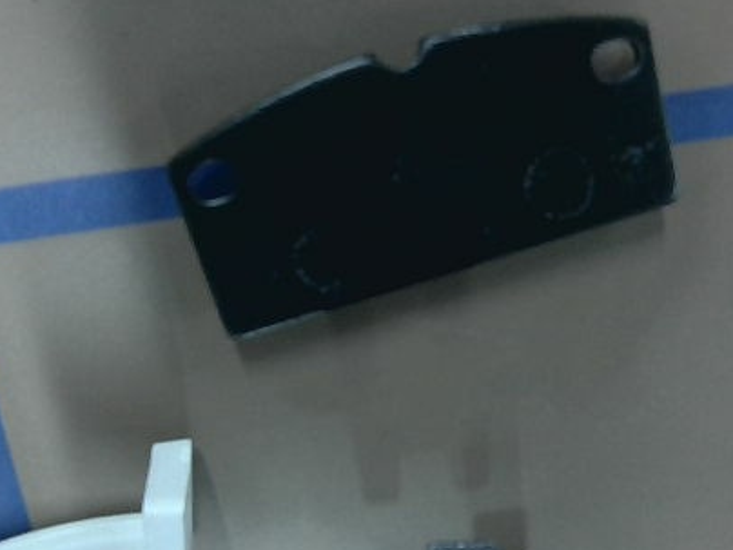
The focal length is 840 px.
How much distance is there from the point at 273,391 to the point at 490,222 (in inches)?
2.15

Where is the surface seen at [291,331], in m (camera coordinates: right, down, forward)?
(-0.015, 0.011, 0.165)

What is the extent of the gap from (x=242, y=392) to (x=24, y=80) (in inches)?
2.70

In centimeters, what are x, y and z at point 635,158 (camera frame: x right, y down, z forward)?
(4.9, -2.1, 15.3)

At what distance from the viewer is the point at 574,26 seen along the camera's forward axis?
5.82 inches

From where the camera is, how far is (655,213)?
0.168m

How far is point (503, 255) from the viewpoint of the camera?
0.509ft

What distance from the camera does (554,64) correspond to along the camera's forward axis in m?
0.149

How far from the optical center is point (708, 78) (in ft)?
0.534

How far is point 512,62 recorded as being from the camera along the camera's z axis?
148 millimetres

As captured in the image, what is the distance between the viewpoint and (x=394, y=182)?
0.150 meters

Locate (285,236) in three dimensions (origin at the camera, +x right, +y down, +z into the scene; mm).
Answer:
(-14, -7, 151)

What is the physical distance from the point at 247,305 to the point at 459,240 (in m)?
0.040

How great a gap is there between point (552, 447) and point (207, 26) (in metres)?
0.108

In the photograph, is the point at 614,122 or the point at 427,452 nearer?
the point at 614,122

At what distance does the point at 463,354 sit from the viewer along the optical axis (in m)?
0.170

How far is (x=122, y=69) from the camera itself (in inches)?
5.93

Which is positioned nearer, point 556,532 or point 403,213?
point 403,213

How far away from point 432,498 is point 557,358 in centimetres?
4.0

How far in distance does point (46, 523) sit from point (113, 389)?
0.105 feet

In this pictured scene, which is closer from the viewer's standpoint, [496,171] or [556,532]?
[496,171]
